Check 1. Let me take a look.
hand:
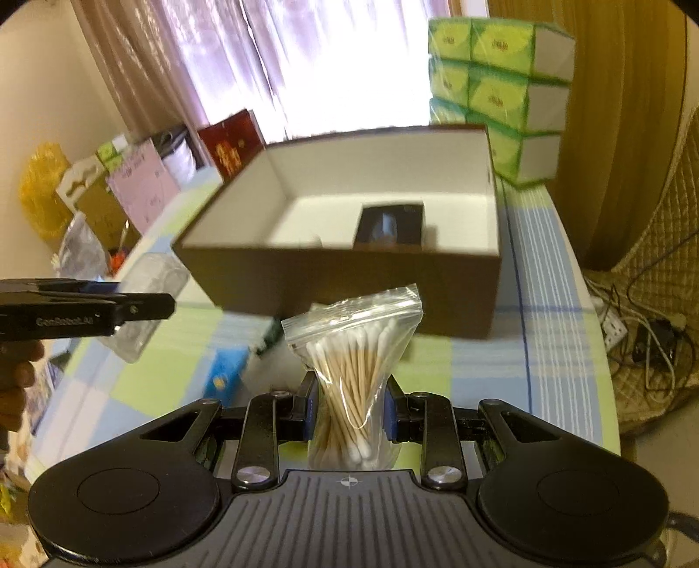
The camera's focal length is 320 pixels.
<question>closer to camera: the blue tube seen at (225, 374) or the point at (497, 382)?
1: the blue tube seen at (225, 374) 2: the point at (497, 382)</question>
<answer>2: the point at (497, 382)</answer>
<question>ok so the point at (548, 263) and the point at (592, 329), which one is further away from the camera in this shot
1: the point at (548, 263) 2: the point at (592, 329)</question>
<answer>1: the point at (548, 263)</answer>
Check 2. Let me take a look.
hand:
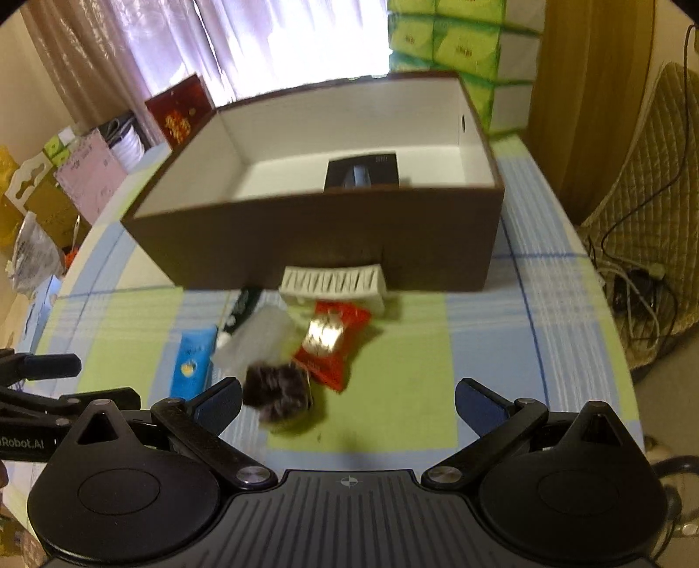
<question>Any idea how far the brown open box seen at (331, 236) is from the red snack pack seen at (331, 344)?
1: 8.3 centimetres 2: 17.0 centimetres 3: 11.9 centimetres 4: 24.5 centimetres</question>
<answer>1: 8.3 centimetres</answer>
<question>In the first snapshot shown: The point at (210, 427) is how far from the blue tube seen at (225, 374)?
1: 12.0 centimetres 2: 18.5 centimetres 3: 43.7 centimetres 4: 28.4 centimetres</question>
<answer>4: 28.4 centimetres</answer>
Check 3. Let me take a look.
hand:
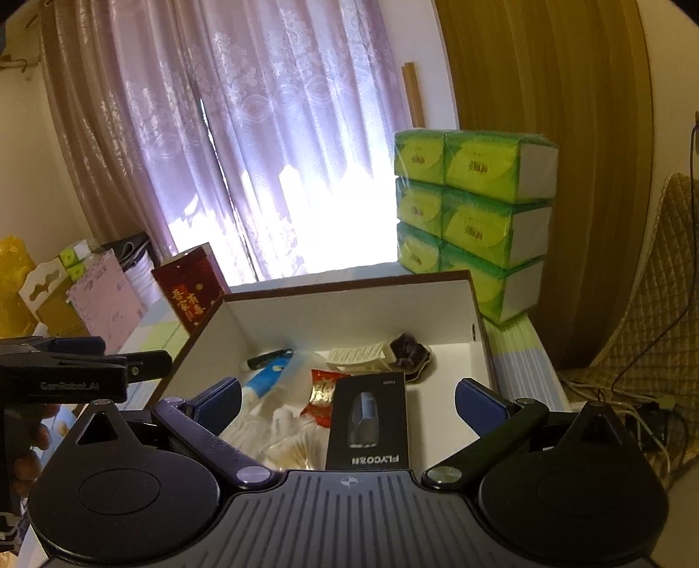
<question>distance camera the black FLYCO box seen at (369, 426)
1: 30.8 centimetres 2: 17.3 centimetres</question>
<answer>1: 30.8 centimetres</answer>
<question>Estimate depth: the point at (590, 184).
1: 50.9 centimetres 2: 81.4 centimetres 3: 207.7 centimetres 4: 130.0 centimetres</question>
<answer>1: 50.9 centimetres</answer>
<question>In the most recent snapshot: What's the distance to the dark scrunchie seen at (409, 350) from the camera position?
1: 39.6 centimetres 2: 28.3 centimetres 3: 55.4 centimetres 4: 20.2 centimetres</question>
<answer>1: 39.6 centimetres</answer>
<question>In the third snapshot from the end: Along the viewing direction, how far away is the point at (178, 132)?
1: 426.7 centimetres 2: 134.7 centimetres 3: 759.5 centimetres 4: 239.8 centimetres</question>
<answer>2: 134.7 centimetres</answer>
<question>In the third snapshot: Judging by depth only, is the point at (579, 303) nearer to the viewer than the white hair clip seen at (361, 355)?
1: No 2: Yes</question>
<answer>1: No</answer>
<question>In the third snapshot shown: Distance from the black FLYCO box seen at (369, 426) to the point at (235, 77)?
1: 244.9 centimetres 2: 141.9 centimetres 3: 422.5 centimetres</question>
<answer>2: 141.9 centimetres</answer>
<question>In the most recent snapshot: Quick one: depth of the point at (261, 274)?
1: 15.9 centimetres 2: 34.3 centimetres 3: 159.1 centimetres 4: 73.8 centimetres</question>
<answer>3: 159.1 centimetres</answer>
